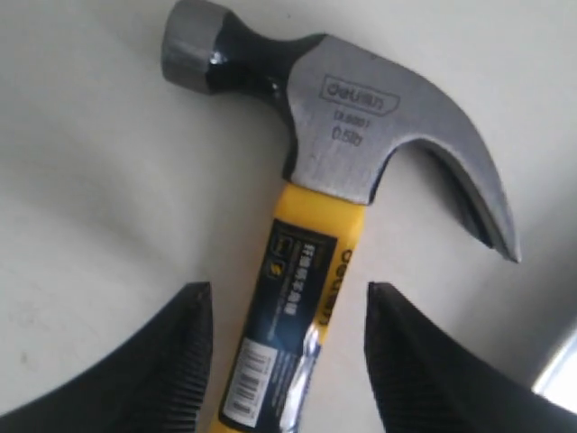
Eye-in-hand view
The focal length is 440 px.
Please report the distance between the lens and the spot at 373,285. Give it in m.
about 0.113 m
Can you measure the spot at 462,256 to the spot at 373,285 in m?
about 0.047 m
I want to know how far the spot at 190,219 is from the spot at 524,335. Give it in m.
about 0.116 m
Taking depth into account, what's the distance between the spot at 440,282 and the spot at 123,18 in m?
about 0.127 m
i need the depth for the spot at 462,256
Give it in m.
about 0.144 m
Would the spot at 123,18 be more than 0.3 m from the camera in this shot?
nope
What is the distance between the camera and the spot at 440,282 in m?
about 0.145 m
